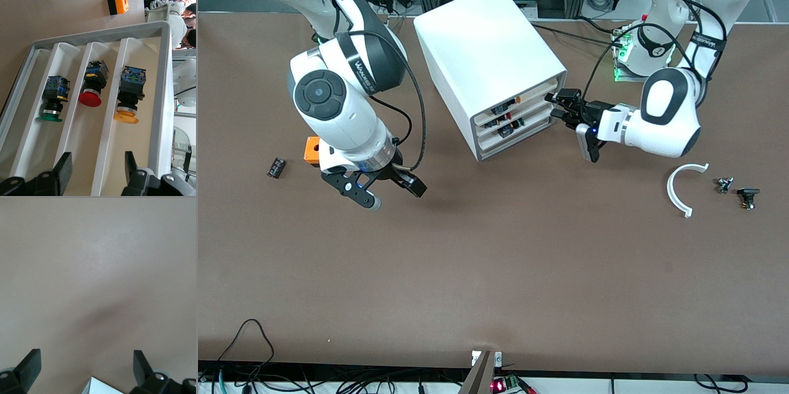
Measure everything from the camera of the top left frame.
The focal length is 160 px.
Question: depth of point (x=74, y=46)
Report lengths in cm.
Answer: About 31.2 centimetres.

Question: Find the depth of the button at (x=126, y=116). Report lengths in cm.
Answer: About 21.6 centimetres.

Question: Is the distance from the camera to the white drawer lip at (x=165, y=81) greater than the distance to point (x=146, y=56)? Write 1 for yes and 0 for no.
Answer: 0

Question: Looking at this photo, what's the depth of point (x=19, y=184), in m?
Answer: About 0.106 metres.

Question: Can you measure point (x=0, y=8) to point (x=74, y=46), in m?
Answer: About 0.145 metres.

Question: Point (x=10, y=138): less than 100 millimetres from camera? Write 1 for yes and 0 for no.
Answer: 0

